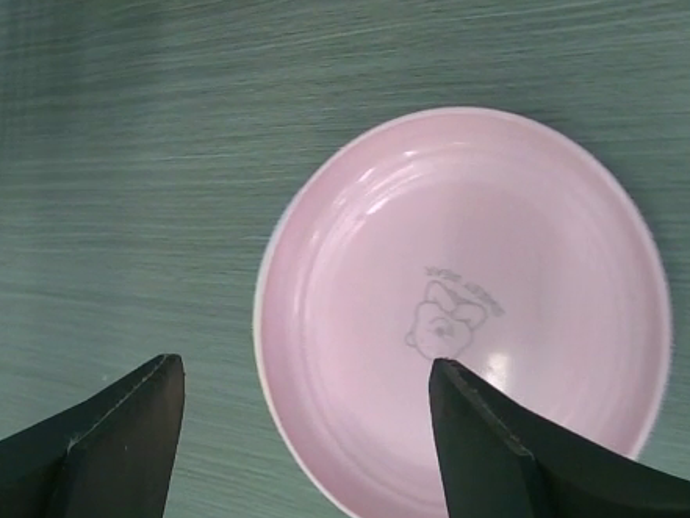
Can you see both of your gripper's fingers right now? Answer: Yes, both are visible.
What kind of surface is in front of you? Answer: It is a grayish-green surface with a streaky, wood-like grain.
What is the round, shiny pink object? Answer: A pink plate.
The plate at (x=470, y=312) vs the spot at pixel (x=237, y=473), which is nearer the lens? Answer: plate at (x=470, y=312)
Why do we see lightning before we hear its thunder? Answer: Light travels much faster through air than sound does.
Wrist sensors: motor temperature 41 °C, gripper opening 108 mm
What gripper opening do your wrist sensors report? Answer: My wrist sensors report a gripper opening of 108 mm.
